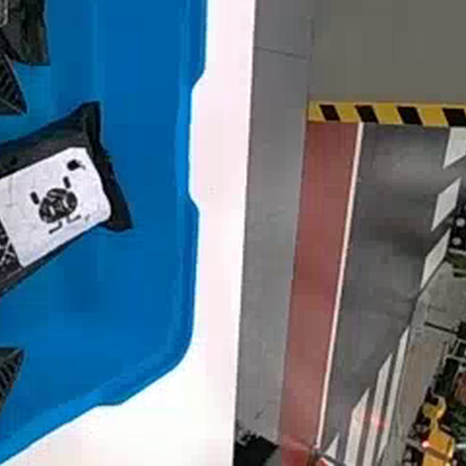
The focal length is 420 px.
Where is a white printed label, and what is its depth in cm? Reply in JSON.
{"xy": [49, 200], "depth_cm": 24.4}
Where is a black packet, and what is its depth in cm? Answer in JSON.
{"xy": [8, 189], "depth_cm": 22.7}
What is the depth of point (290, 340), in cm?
271.1
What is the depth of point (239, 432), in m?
2.06
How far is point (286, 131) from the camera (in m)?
2.10
